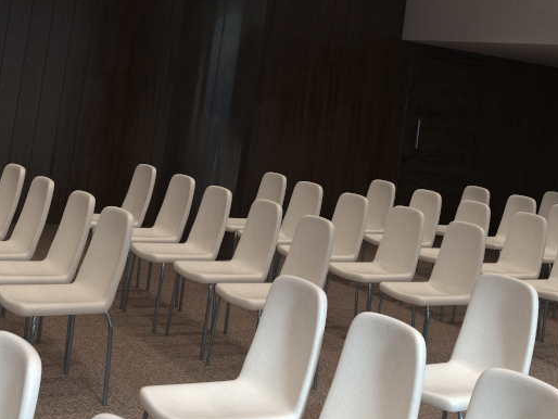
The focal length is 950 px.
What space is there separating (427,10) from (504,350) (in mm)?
7900

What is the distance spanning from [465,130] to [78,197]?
26.8 feet

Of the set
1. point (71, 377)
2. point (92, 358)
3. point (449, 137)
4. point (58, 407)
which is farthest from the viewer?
point (449, 137)

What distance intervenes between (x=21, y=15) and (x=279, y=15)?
9.84 feet

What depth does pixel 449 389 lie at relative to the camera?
4152 mm

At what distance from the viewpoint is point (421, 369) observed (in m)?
3.08

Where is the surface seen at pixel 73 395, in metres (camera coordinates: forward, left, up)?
(5.01, 0.99, -0.88)

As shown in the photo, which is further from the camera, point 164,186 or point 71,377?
point 164,186

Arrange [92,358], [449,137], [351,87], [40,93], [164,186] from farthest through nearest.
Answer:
1. [449,137]
2. [351,87]
3. [40,93]
4. [164,186]
5. [92,358]

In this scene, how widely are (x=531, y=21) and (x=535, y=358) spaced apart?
461cm

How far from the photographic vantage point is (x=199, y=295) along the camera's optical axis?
24.6ft

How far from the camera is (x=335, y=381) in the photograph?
3.39 m

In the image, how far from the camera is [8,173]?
6629 mm

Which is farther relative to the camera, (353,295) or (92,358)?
(353,295)

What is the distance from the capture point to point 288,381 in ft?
12.1

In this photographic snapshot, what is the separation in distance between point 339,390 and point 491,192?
403 inches

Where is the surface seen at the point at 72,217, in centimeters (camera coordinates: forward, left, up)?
(563, 117, -3)

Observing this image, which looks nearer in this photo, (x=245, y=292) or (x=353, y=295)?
(x=245, y=292)

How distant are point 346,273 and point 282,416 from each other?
10.0ft

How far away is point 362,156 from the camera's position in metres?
11.9

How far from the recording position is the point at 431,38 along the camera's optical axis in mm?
11486

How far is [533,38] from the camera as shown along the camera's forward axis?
10.1 m

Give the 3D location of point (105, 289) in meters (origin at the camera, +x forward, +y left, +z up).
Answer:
(4.98, 0.85, -0.38)
